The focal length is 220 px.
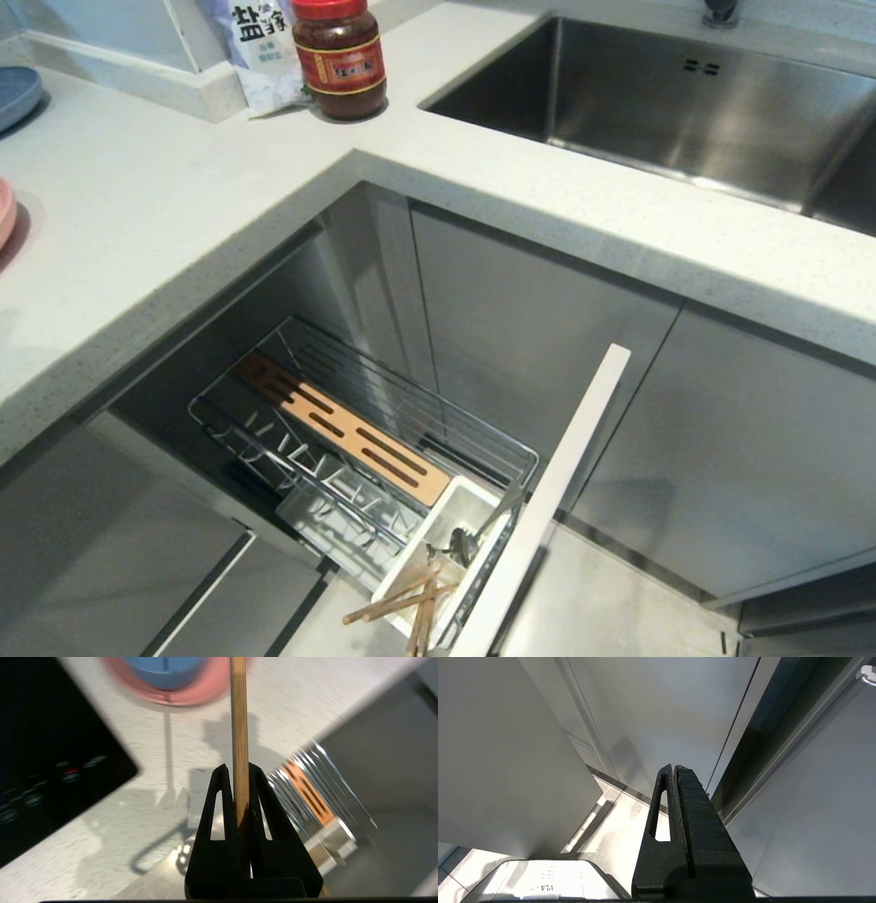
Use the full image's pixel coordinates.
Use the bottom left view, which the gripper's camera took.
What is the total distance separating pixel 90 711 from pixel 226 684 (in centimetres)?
17.6

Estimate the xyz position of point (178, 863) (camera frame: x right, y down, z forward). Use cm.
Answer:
(-4.7, 10.0, 26.9)

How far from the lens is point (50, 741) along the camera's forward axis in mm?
268

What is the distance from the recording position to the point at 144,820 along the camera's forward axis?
0.880ft

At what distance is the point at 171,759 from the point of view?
27.9cm

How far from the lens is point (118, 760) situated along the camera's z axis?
0.27m

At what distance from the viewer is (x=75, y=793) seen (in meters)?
0.26

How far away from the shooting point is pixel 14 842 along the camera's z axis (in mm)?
253

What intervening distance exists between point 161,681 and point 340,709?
0.24m

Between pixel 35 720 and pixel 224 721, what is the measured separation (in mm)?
232

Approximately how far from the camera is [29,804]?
0.846ft

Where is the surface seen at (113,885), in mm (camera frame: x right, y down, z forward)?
(-123, 123, 262)

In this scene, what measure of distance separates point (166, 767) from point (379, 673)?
0.33 metres

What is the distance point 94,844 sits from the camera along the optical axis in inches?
10.34
